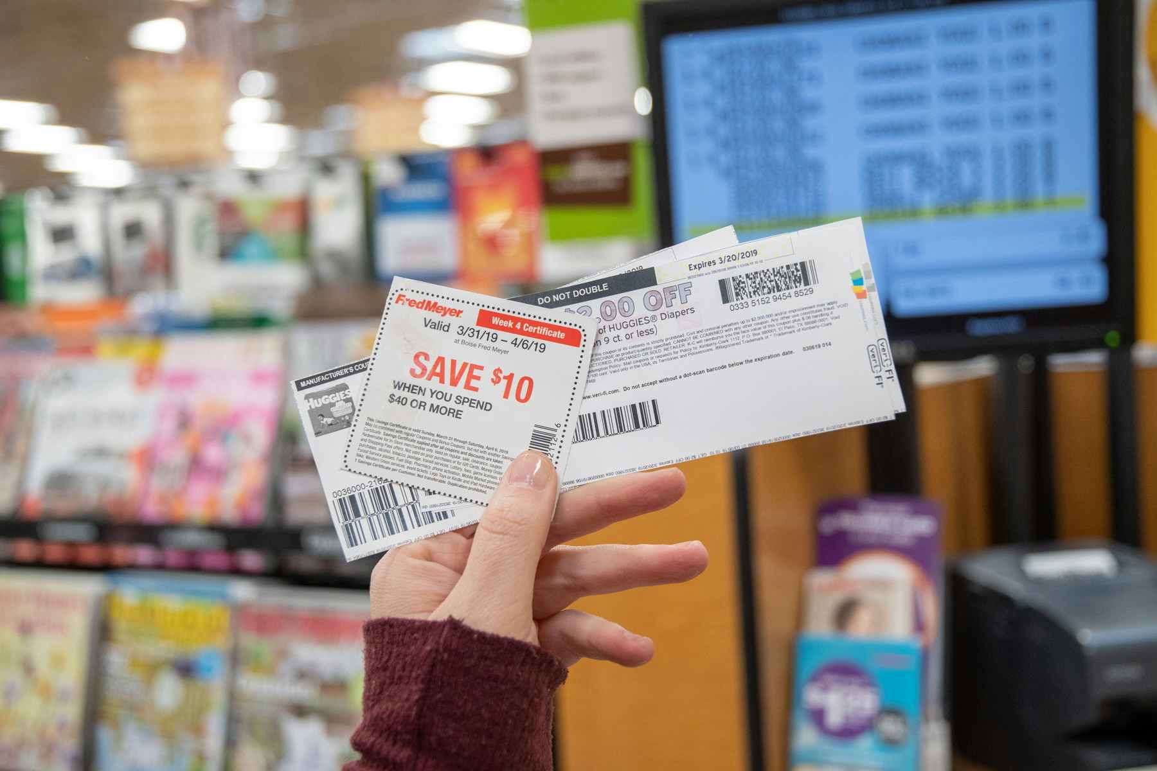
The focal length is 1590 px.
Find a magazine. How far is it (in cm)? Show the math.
Pixel: (302, 360)
Edge pixels: (293, 523), (332, 320)
Size in the image = sqrt((332 - 293)^2 + (523 - 320)^2) = 207 px
Actual size ≈ 27.0 cm
Depth = focal length * actual size / size in the image = 1590 * 27.0 / 207 = 207.4 cm
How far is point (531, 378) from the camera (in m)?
1.13
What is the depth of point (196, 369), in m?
2.18
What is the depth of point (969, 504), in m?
2.28
